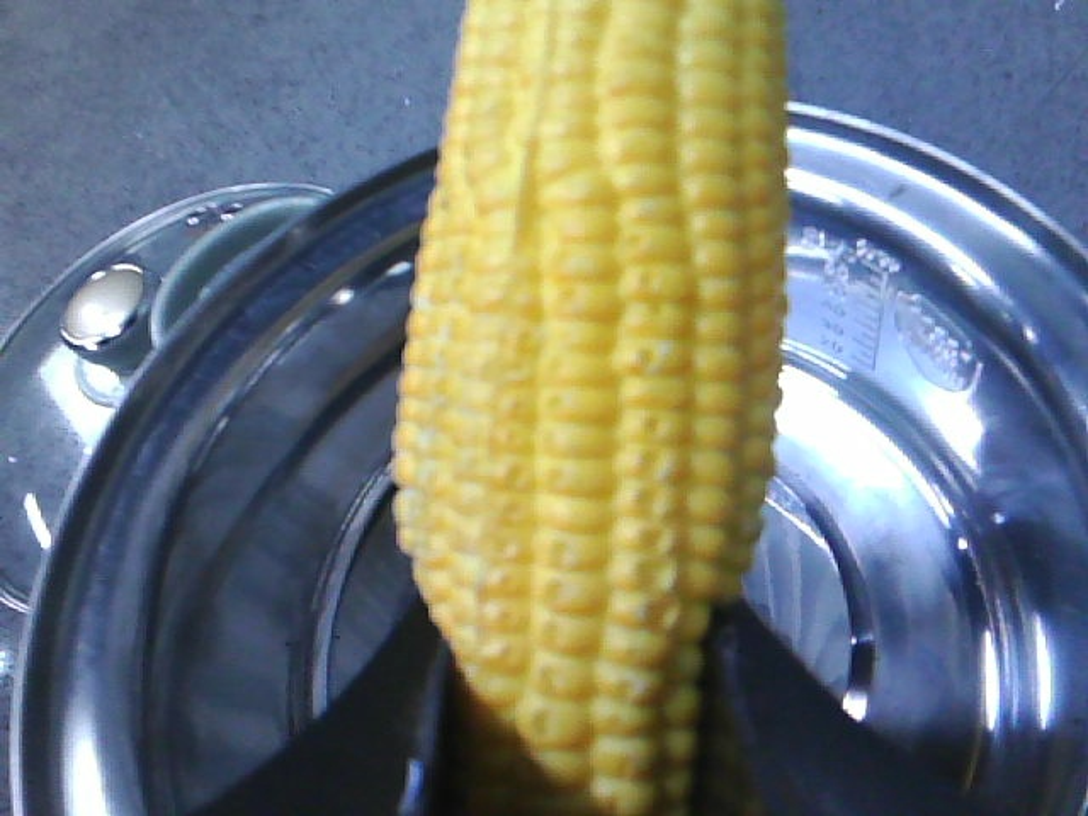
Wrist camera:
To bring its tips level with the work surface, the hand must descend 174 mm.
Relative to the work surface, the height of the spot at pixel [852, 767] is 213 mm.
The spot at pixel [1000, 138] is 0 mm above the work surface.
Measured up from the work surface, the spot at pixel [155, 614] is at 119 mm.
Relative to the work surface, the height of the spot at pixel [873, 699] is 63 mm.
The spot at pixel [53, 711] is 133 mm above the work surface.
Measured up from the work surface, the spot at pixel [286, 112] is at 0 mm.
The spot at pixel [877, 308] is 107 mm above the work surface.
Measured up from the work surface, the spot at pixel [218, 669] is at 99 mm.
